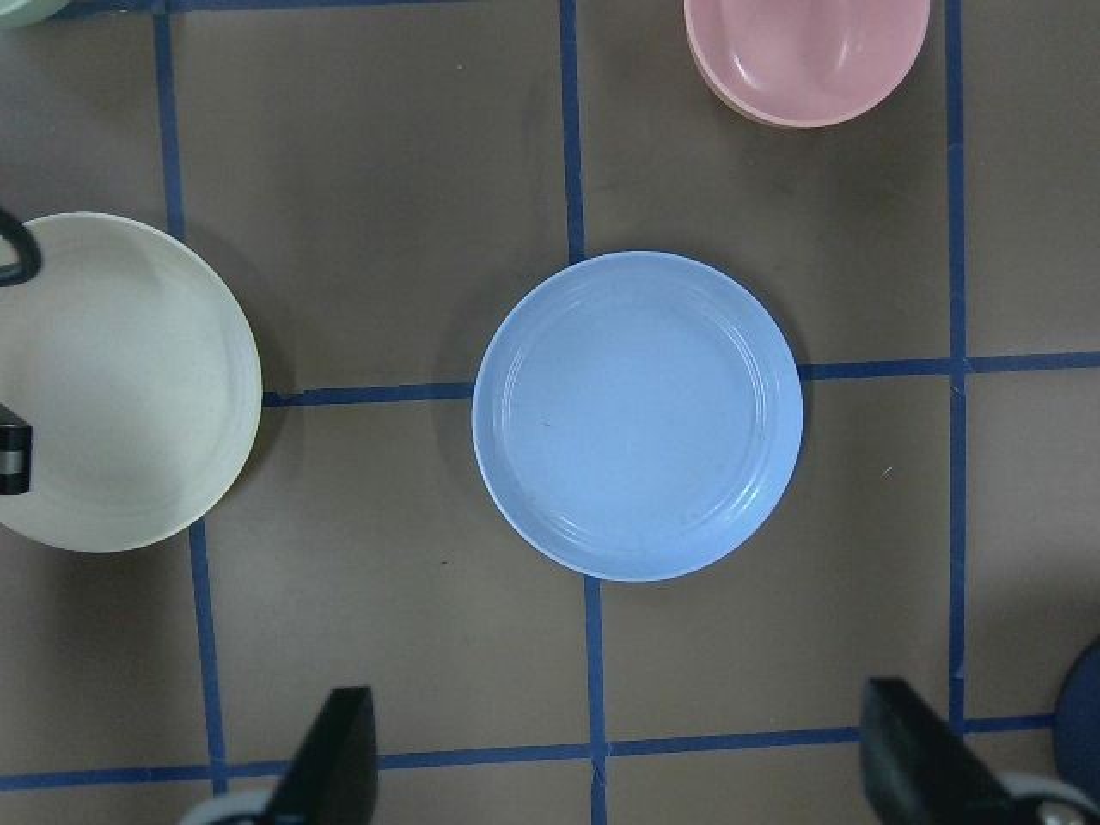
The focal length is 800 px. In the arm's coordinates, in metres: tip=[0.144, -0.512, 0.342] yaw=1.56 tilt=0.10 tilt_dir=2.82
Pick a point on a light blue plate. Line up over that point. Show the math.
Light blue plate: pixel (640, 394)
Going straight down, the gripper lands at: (559, 494)
Error right in the picture ~ 0.051 m
Error up in the picture ~ 0.062 m
Picture right, in the arm's axes = (cos(yaw), sin(yaw)) = (cos(1.56), sin(1.56)) = (0.011, 1.000)
Picture up, in the arm's axes = (-sin(yaw), cos(yaw)) = (-1.000, 0.011)
Move = error right * picture right + error up * picture up = 0.051 * (0.011, 1.000) + 0.062 * (-1.000, 0.011) = (-0.061, 0.052) m
Goal = tip + move = (0.144, -0.512) + (-0.061, 0.052) = (0.083, -0.460) m
Length of the move = sqrt((-0.061)**2 + 0.052**2) = 0.080 m
Lined up already (within 0.02 m)? 0.080 >= 0.02, so no
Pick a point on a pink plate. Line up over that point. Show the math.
Pink plate: pixel (784, 61)
Going straight down, the gripper lands at: (559, 494)
Error right in the picture ~ 0.142 m
Error up in the picture ~ 0.261 m
Picture right, in the arm's axes = (cos(yaw), sin(yaw)) = (cos(1.56), sin(1.56)) = (0.011, 1.000)
Picture up, in the arm's axes = (-sin(yaw), cos(yaw)) = (-1.000, 0.011)
Move = error right * picture right + error up * picture up = 0.142 * (0.011, 1.000) + 0.261 * (-1.000, 0.011) = (-0.259, 0.145) m
Goal = tip + move = (0.144, -0.512) + (-0.259, 0.145) = (-0.115, -0.367) m
Length of the move = sqrt((-0.259)**2 + 0.145**2) = 0.297 m
Lined up already (within 0.02 m)? 0.297 >= 0.02, so no
